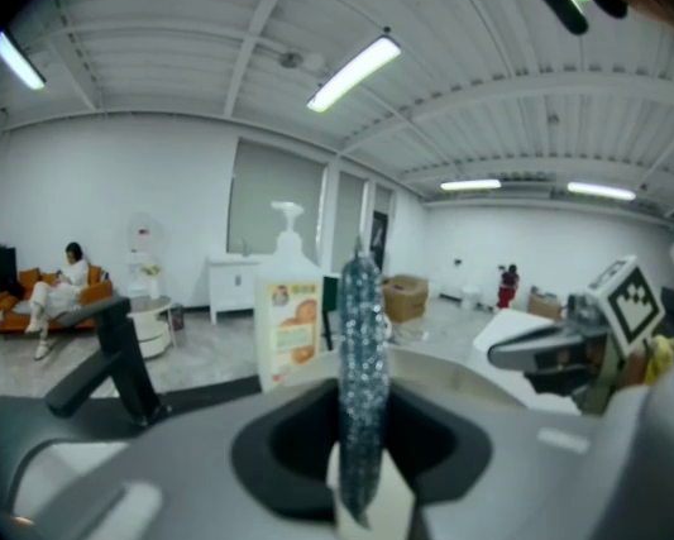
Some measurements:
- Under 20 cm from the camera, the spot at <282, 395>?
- Yes
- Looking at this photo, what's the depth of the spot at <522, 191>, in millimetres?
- Approximately 2609 mm
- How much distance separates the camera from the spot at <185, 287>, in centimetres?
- Approximately 219.1 cm
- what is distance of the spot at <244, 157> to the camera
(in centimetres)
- Approximately 251.6 cm
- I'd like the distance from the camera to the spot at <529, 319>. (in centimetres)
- Approximately 131.2 cm
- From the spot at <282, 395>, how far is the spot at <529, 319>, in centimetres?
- Approximately 232.8 cm
